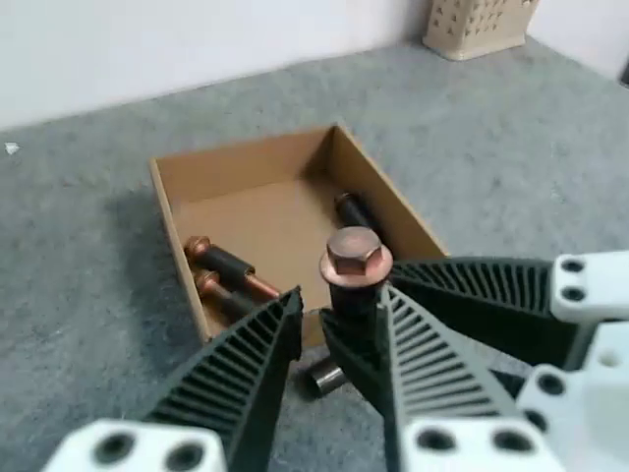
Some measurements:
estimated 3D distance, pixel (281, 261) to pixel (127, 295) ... 11 centimeters
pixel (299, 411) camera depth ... 25 centimeters
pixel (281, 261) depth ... 32 centimeters
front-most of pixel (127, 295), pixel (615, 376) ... pixel (615, 376)
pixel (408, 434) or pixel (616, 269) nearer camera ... pixel (408, 434)
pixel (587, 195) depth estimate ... 42 centimeters
